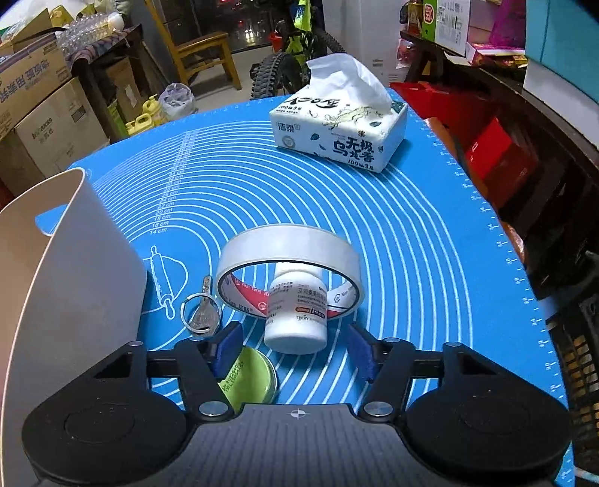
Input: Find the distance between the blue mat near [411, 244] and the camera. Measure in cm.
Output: 21.9
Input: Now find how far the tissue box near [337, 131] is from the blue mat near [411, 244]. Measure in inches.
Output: 5.2
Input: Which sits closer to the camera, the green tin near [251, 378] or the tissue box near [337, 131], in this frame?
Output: green tin
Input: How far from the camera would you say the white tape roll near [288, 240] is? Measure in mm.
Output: 134
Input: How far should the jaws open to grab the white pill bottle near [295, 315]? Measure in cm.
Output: 3.5
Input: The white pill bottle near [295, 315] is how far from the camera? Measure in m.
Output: 0.154
